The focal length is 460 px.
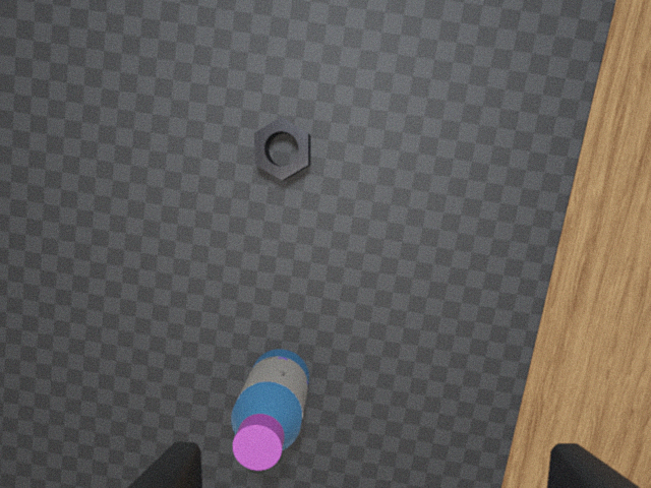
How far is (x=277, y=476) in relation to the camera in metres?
0.39

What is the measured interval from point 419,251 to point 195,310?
0.18 metres

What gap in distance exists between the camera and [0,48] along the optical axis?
13.51 inches

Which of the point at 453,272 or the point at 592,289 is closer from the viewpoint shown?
the point at 453,272

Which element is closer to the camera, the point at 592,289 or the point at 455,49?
the point at 455,49

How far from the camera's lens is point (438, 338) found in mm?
362

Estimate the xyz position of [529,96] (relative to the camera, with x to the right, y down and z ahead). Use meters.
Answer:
(0.148, -0.107, 0.330)

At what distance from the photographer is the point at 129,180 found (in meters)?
0.35

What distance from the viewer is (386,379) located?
1.212 feet

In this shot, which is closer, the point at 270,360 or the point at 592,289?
the point at 270,360

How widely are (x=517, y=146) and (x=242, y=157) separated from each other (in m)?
0.20

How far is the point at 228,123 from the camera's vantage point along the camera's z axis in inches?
13.53

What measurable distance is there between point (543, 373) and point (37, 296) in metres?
1.15

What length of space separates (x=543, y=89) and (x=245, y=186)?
230 mm

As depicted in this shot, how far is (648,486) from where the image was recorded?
1194mm

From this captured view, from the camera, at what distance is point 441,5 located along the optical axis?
32.3 cm

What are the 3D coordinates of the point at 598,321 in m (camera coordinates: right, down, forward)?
(0.679, 0.193, 1.132)
